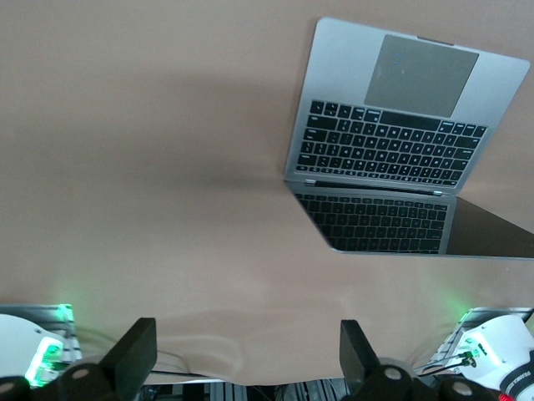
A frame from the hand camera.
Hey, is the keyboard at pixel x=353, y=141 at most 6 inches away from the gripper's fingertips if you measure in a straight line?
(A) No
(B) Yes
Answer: A
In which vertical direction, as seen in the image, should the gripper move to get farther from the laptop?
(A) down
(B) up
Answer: A
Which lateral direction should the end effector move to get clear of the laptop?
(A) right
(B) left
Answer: B
